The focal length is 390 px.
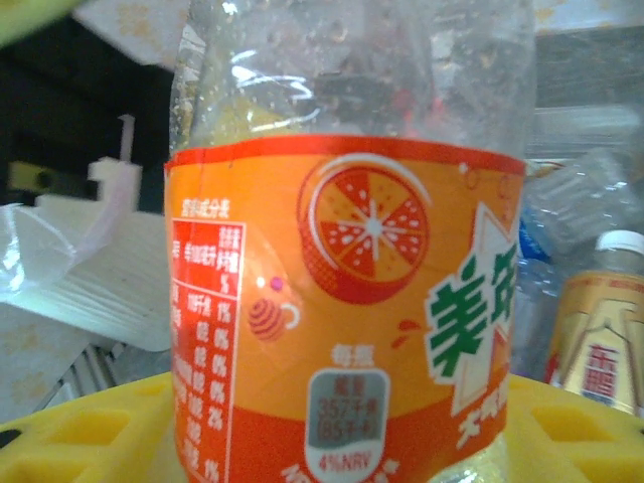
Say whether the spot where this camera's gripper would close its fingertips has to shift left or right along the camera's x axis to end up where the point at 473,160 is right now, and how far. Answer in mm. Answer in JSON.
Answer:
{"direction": "right", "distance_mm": 19}

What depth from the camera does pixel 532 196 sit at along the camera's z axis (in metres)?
0.315

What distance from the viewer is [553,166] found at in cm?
35.4

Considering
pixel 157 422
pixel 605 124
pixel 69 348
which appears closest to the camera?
pixel 157 422

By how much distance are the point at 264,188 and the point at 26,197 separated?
0.420ft

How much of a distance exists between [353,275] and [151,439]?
0.154 feet

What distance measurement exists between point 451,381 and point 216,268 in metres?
0.034

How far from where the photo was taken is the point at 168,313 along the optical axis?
20.09 inches

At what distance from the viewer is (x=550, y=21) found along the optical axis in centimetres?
50.0

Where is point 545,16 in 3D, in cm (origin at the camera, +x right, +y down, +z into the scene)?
(28.2, -28.4, 49.9)

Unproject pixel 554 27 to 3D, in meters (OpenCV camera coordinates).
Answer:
(0.295, -0.271, 0.502)

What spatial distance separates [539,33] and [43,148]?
0.590 m

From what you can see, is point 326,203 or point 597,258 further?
point 597,258

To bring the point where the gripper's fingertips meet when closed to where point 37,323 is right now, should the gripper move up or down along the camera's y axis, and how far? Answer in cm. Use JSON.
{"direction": "down", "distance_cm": 10.4}

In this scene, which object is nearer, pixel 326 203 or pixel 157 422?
pixel 326 203

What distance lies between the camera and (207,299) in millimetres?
51

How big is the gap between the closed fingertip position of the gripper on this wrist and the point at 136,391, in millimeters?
41

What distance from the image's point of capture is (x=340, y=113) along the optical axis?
56 millimetres

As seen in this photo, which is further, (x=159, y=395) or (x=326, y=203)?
(x=159, y=395)

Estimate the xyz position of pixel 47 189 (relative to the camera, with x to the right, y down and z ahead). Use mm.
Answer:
(-98, -17, 137)

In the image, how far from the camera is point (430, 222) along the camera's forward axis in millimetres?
49

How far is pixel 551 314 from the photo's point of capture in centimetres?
32.1

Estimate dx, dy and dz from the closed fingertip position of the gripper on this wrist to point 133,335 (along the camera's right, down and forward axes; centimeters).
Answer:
(-25.3, 9.3, 42.0)

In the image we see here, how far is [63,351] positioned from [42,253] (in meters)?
0.412

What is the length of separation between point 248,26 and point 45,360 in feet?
2.614

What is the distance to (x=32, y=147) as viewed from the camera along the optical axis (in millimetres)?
131

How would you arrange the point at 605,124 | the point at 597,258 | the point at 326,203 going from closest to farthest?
the point at 326,203 < the point at 597,258 < the point at 605,124
